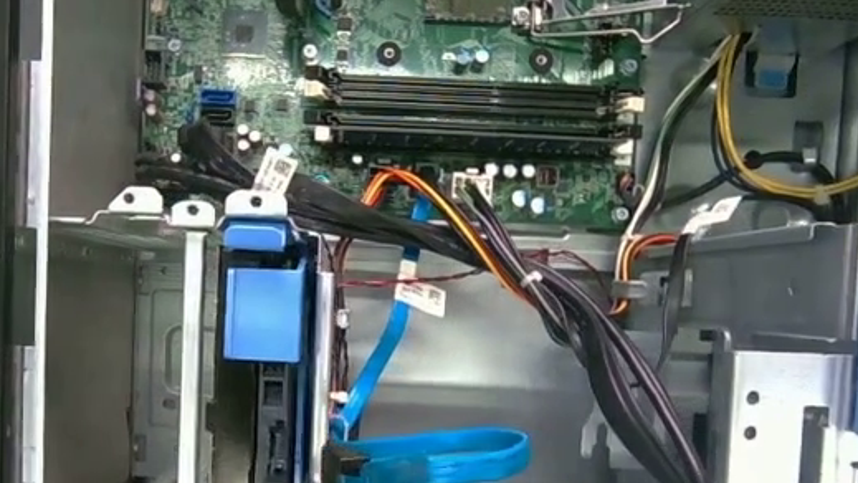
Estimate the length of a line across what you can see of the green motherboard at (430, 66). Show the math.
Real size ≈ 24.1 cm
Endpoints: (147, 50), (638, 78)
Apparent size = √((638 - 147)² + (78 - 50)²) = 492 px
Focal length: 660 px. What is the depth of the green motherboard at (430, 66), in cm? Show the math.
Depth = focal length · real size / apparent size = 660 · 24.1 / 492 = 32.3 cm
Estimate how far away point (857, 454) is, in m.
0.184
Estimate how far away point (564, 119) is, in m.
0.320
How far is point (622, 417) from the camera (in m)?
0.225
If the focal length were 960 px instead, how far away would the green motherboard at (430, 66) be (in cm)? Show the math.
Depth = focal length · real size / apparent size = 960 · 24.1 / 492 = 47.0 cm
